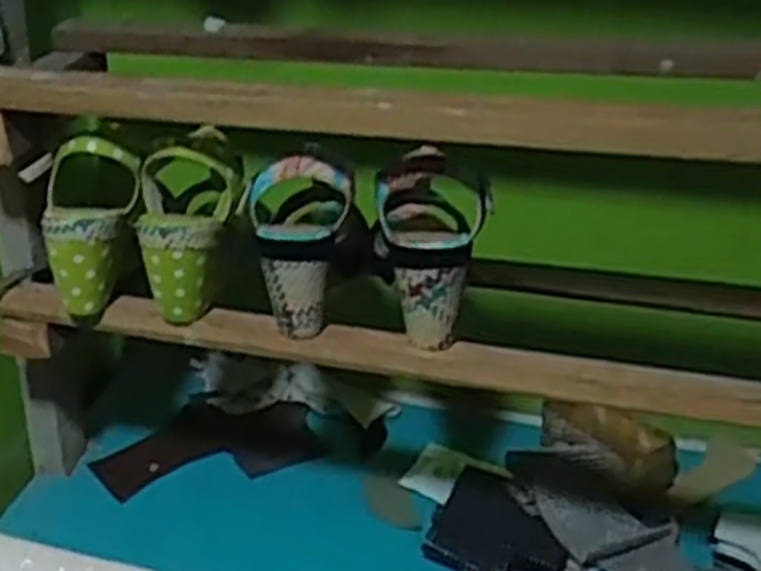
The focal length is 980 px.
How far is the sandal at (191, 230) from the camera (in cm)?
77.7
